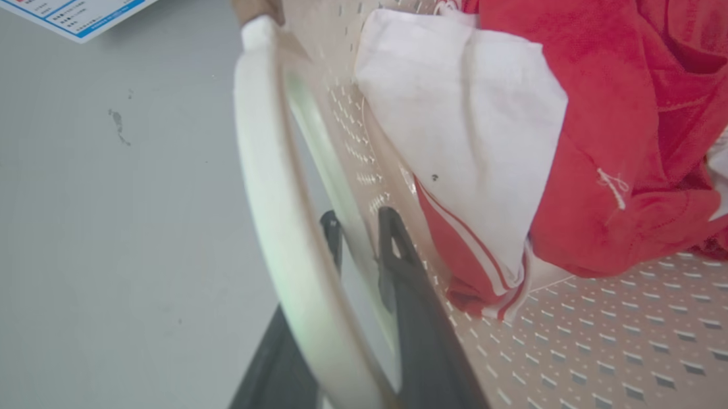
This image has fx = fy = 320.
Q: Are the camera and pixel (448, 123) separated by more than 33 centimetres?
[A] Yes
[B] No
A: B
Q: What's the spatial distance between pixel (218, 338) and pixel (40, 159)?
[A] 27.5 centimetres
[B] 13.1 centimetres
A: A
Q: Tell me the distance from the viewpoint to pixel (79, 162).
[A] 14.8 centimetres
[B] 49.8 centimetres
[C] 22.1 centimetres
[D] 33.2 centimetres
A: D
